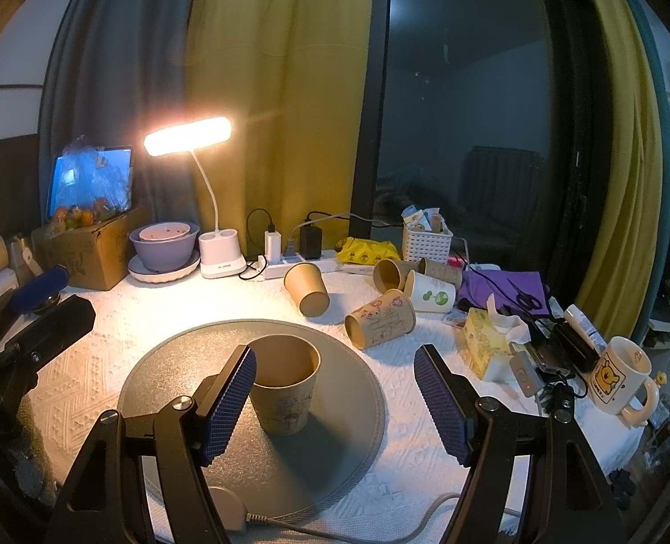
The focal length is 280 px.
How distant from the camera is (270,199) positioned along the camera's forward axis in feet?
1.97

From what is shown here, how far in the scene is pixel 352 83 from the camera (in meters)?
0.46

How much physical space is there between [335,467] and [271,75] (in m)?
0.68

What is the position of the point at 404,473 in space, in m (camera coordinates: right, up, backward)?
(0.065, -0.191, -0.204)

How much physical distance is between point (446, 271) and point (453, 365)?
21.9cm

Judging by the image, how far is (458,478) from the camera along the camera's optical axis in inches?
7.51

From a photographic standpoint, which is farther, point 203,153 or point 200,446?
point 203,153

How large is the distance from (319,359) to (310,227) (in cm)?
40.5

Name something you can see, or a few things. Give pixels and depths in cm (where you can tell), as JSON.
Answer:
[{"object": "power strip", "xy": [286, 263]}, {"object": "bear mug", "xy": [620, 377]}, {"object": "white cable", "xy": [337, 537]}, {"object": "lit desk lamp", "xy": [214, 250], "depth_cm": 56.9}, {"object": "white basket", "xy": [425, 242], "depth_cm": 55.6}, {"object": "cardboard box", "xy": [98, 250]}]

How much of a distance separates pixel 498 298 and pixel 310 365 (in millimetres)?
409

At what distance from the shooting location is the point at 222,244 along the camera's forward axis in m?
0.57

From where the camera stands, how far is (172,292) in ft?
1.55

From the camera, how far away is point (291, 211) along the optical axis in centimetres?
59.9

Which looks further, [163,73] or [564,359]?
[163,73]

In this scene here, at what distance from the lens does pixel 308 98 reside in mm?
473

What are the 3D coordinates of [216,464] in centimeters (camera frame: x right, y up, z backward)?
(-11.2, -18.1, -19.4)

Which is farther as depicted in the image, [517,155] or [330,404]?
[517,155]

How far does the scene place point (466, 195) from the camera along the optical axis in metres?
0.80
